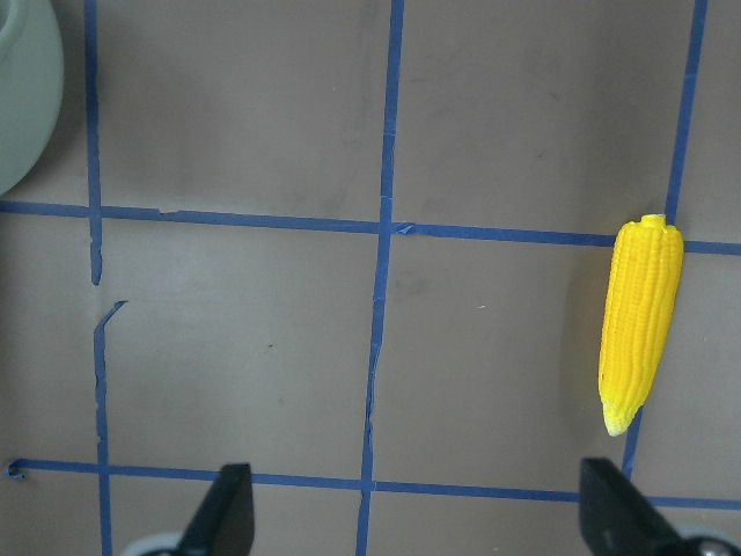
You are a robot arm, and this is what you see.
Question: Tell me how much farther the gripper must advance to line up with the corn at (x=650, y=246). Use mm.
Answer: 258

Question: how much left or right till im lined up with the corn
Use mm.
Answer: right by 197

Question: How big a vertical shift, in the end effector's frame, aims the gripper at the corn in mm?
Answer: up by 57

